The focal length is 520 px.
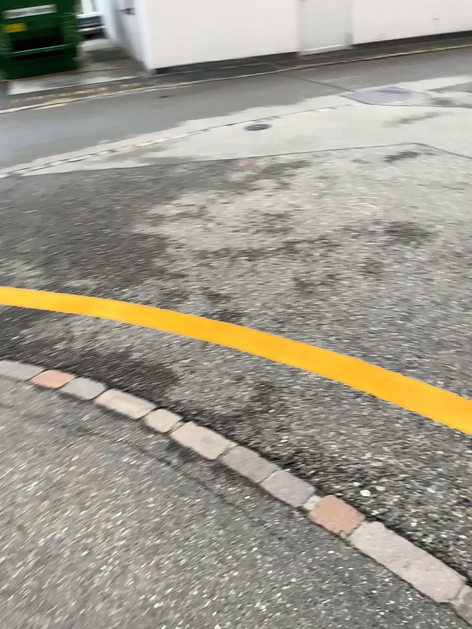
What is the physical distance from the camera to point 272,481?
1566 mm

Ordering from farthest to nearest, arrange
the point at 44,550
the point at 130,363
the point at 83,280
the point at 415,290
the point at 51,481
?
1. the point at 83,280
2. the point at 415,290
3. the point at 130,363
4. the point at 51,481
5. the point at 44,550

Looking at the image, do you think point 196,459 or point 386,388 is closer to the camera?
point 196,459

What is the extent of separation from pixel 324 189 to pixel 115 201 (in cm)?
163

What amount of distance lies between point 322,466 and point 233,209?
2401 mm

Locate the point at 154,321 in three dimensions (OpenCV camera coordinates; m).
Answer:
(-0.38, 0.07, 2.46)

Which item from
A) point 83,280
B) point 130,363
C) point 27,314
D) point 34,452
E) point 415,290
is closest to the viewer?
point 34,452

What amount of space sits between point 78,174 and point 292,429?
3.92 m

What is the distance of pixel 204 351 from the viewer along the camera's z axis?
2.24 m

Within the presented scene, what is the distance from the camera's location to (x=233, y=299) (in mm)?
2580

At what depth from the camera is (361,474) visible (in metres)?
1.58

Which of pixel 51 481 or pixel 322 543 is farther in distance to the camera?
pixel 51 481

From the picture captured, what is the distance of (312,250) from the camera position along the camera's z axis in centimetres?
297

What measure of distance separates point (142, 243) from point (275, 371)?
63.4 inches

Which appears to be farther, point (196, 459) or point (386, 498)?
point (196, 459)

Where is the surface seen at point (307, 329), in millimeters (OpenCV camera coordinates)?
(318, 95, 2283)

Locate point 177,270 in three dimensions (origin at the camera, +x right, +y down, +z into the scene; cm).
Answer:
(-33, -21, 293)

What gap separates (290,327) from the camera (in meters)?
2.32

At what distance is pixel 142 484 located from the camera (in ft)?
5.26

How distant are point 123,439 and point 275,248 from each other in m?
1.63

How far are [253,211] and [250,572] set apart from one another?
2647 mm

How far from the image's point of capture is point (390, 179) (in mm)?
3900

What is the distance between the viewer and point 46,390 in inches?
81.2
